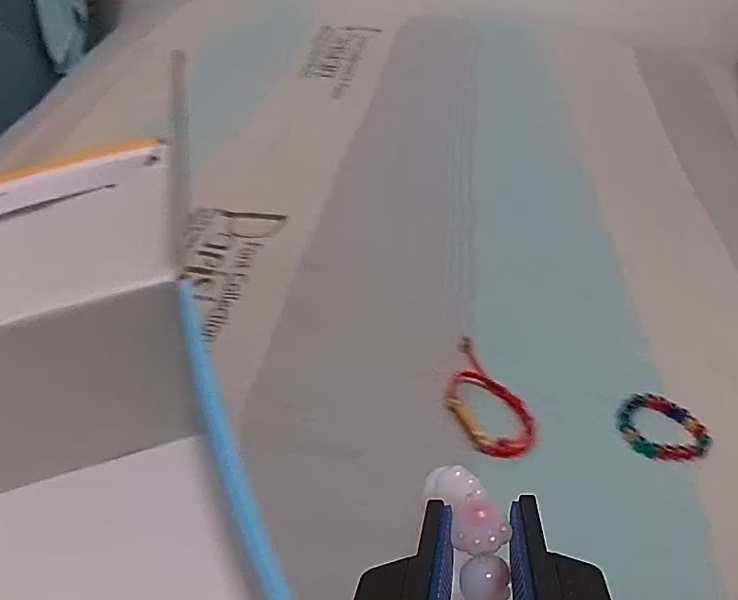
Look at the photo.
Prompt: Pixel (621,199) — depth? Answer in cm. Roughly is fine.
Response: Approximately 63 centimetres.

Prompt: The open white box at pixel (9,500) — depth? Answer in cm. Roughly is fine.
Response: Approximately 31 centimetres.

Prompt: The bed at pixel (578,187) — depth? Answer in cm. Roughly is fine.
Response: Approximately 64 centimetres.

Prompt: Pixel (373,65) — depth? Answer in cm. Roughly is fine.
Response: Approximately 88 centimetres.

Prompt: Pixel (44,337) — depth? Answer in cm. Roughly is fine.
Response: Approximately 27 centimetres.

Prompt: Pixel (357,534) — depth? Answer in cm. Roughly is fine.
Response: Approximately 31 centimetres.

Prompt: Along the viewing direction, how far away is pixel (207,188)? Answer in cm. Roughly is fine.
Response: Approximately 62 centimetres.

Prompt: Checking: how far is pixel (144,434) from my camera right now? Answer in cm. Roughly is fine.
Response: Approximately 34 centimetres.

